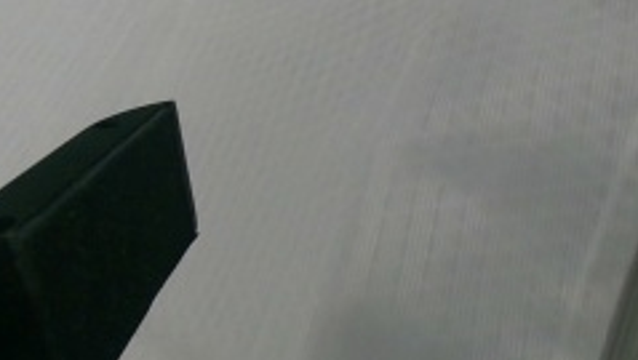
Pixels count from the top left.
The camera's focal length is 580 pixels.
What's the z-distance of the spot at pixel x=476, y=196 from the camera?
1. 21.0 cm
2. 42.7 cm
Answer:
1
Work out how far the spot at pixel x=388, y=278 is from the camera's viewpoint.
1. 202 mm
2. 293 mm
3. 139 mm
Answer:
1
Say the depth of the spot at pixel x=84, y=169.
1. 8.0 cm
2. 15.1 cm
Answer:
1
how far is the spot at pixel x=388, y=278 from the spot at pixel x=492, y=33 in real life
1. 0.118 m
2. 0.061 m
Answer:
1
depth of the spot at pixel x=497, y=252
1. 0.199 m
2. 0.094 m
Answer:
1
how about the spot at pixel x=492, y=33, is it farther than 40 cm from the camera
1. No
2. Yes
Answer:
1
